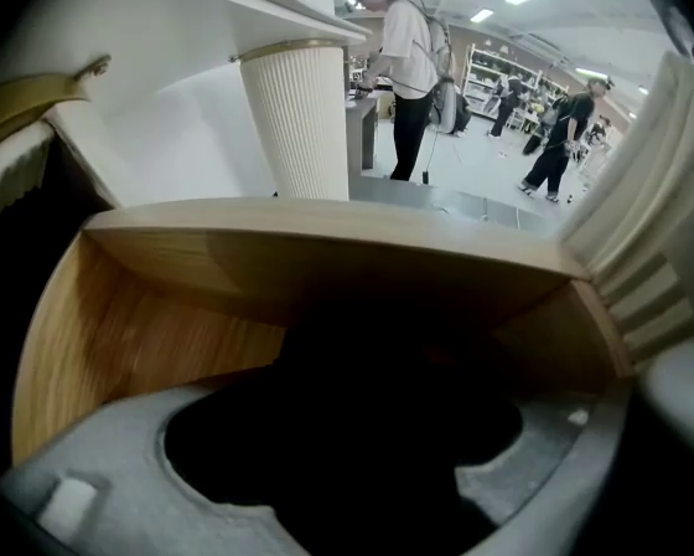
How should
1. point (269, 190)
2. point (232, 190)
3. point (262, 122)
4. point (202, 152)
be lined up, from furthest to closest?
point (269, 190)
point (232, 190)
point (202, 152)
point (262, 122)

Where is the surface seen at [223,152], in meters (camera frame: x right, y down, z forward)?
(-0.482, -0.482, 0.572)

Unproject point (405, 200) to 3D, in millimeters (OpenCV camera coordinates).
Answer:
(350, -468, 1041)

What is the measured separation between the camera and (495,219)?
3.114 feet

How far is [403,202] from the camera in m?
1.028

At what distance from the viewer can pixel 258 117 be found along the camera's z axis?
0.391 m

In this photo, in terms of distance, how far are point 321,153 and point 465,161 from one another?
2538 millimetres

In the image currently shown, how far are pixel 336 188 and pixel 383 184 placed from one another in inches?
24.82

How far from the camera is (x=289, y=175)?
54.3 cm

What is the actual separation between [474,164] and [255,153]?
8.675 ft

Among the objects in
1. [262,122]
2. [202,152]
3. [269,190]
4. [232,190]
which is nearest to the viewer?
[262,122]

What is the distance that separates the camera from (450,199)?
104.6 centimetres

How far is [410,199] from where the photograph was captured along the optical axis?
1046 mm

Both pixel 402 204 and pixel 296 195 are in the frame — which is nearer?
pixel 296 195

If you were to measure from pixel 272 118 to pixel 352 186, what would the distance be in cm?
79.8

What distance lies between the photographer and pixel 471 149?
224.2 cm

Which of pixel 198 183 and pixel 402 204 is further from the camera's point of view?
pixel 402 204

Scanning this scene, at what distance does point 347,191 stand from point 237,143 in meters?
0.517

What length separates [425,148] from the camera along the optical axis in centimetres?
219.9

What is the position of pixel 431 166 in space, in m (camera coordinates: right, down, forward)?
(1.001, -1.334, 1.907)

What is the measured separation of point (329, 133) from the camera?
0.473m

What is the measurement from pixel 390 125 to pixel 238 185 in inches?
121.78

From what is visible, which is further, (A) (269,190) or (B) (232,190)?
(A) (269,190)
